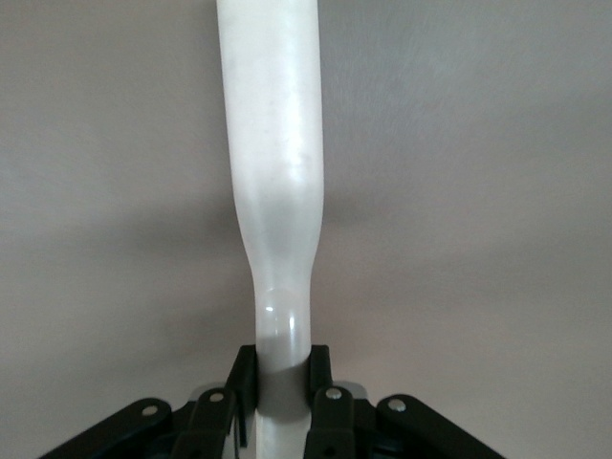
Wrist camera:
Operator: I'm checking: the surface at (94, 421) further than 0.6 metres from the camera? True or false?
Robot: False
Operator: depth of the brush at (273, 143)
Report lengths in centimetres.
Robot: 14.3
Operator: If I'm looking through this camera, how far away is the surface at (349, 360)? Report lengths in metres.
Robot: 0.236
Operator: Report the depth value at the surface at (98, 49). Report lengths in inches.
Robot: 7.8
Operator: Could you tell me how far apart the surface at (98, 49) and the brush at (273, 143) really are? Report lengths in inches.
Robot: 5.1
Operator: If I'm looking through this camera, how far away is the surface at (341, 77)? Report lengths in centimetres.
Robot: 20.0
